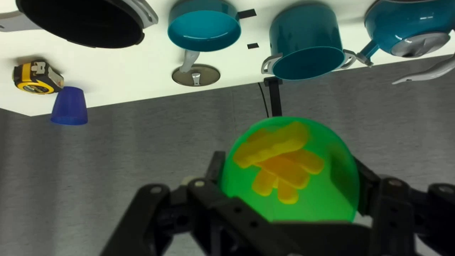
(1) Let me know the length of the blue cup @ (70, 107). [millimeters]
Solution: 88 mm.
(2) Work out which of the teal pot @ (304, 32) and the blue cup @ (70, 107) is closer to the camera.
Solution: The teal pot.
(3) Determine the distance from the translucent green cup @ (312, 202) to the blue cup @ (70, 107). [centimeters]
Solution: 60 cm.
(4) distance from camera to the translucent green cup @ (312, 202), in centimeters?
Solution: 15 cm.
